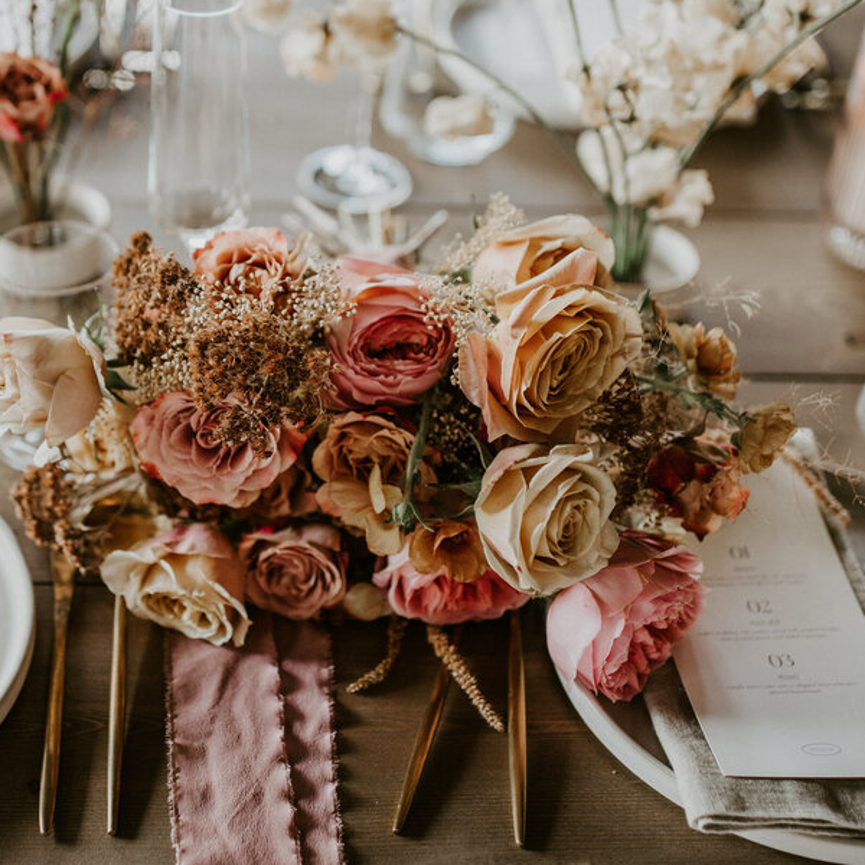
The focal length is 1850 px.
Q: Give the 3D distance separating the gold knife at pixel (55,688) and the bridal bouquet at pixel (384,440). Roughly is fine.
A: around 19 centimetres
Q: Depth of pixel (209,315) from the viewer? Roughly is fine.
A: around 78 centimetres
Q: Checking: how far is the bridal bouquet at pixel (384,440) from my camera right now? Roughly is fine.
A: around 80 centimetres
